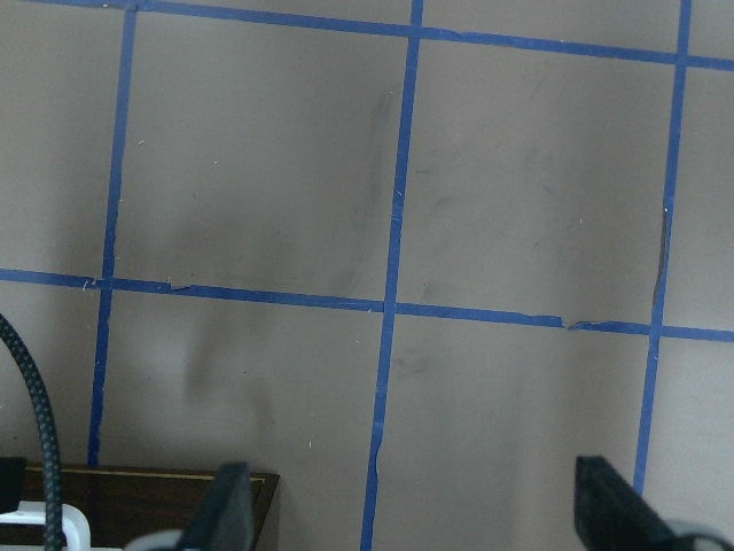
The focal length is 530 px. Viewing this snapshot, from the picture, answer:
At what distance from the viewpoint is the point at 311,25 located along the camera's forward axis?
0.46 m

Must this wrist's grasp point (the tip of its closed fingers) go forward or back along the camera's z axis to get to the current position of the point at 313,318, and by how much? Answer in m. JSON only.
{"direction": "forward", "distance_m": 0.305}

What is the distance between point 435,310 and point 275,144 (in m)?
0.20

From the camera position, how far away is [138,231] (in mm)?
457

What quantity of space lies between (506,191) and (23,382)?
45.2cm

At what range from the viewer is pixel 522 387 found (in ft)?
1.55

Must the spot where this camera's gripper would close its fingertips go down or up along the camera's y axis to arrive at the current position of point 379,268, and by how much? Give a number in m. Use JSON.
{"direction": "up", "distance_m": 0.066}

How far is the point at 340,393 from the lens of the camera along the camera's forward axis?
46.8 centimetres

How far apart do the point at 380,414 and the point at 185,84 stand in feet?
1.09

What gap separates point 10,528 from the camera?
37.7 cm

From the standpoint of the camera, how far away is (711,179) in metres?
0.47

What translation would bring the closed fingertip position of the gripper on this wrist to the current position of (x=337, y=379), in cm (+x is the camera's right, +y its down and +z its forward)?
(-3.9, 3.2, 30.7)

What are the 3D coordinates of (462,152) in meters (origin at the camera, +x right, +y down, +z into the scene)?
(0.082, -0.109, 0.464)

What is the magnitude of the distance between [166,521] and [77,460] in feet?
0.34

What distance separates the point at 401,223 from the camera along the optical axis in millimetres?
464

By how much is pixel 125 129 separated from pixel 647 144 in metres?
0.45

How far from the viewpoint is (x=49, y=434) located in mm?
290

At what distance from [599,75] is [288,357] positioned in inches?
14.46

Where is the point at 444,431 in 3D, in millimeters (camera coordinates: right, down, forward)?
(67, 136, 472)

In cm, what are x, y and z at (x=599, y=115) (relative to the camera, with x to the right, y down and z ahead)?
(20.2, -14.2, 46.6)

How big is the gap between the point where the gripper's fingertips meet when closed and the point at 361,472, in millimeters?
332

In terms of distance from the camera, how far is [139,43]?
0.45 meters
